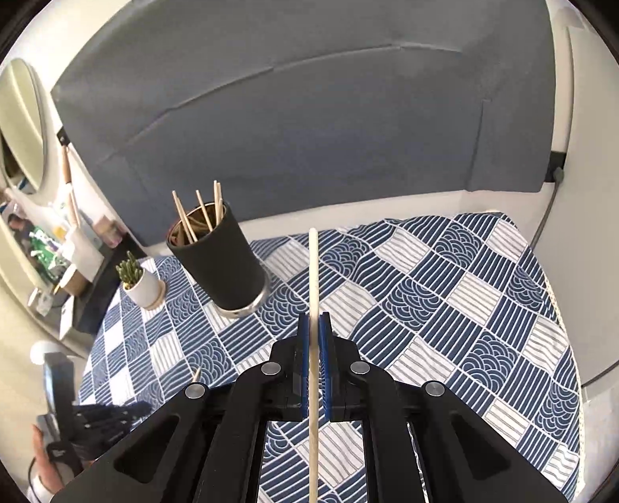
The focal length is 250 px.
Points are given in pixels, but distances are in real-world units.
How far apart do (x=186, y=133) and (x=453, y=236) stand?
1.758 ft

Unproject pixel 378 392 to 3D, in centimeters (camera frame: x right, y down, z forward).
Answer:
(2.1, 4.3, 6.4)

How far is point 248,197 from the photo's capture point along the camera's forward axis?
51.6 centimetres

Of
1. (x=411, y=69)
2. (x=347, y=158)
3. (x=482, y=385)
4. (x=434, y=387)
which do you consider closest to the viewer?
(x=434, y=387)

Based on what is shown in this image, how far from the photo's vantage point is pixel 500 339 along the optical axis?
0.248 metres

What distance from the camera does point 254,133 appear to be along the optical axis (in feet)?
1.333

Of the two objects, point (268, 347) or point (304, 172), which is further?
point (304, 172)

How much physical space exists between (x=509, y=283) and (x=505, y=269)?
2.7 centimetres

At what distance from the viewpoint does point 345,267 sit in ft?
1.335

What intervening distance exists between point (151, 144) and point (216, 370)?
0.468 m

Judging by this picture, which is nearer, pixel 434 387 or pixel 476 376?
pixel 434 387

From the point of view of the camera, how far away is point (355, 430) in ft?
0.750

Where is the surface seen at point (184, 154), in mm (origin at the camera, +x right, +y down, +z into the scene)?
(-260, -205, 436)

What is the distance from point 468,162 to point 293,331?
467 millimetres

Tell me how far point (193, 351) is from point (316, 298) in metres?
0.337

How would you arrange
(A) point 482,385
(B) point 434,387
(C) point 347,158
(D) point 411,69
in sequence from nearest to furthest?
1. (B) point 434,387
2. (A) point 482,385
3. (D) point 411,69
4. (C) point 347,158

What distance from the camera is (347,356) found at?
0.087 meters

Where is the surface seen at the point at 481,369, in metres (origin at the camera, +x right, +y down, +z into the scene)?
(0.224, 0.150, 0.231)

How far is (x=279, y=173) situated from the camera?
470 millimetres

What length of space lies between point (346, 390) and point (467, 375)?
0.895 feet

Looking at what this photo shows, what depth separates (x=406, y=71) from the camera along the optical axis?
29.9 cm

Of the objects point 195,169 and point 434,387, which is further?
point 195,169

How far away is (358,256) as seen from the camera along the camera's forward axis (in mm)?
412
